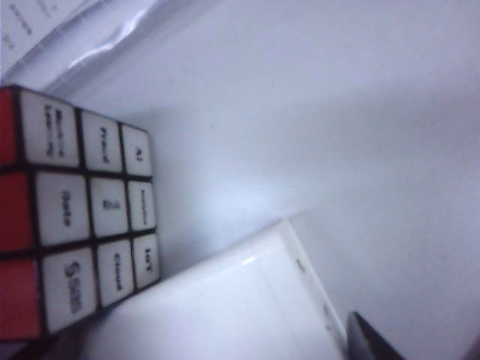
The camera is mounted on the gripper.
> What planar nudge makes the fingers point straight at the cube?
3 centimeters to the left and 3 centimeters up
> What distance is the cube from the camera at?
~9 centimeters
